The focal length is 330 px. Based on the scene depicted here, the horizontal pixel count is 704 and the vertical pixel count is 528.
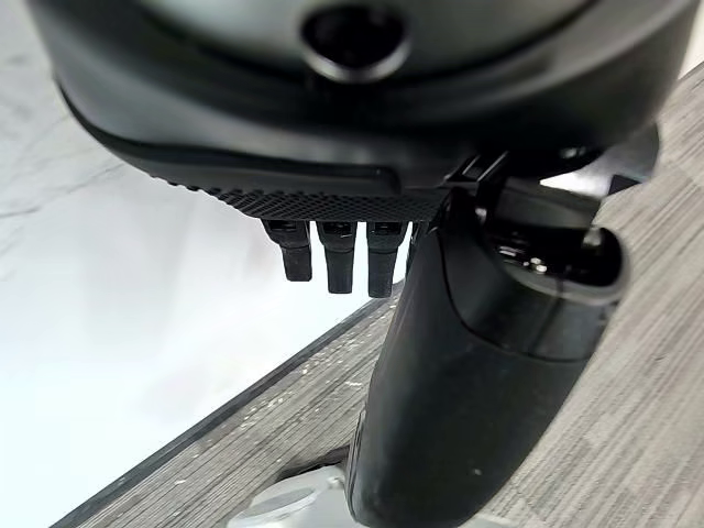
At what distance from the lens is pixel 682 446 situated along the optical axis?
2.032 ft

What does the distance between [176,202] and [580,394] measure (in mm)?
708

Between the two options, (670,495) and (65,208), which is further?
(670,495)

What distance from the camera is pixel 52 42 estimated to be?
0.130ft

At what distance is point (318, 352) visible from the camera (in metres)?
0.561

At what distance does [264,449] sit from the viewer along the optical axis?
507 millimetres

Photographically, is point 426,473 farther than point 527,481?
No

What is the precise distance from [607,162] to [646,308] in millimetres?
866

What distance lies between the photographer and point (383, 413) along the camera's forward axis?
0.231 feet

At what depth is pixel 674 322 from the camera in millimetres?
706

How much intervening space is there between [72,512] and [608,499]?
81.7 centimetres

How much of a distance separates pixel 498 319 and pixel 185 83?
5.2cm

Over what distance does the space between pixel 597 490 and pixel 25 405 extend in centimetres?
79.8

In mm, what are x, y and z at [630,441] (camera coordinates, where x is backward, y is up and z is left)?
(-606, -301, -481)

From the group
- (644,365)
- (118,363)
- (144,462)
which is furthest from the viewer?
(644,365)

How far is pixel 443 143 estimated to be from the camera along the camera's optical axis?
0.047 metres

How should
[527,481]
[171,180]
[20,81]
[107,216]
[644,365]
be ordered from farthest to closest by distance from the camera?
[644,365], [527,481], [107,216], [20,81], [171,180]

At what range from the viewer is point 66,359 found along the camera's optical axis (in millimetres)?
302

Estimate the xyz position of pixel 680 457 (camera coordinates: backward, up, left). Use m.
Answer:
(-0.611, -0.335, -0.582)

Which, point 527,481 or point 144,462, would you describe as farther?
point 527,481

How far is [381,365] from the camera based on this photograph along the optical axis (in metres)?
0.076

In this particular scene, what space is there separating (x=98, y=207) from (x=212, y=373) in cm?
27.5

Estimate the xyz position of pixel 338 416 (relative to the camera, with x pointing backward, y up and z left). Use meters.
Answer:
(-0.539, -0.225, 0.048)
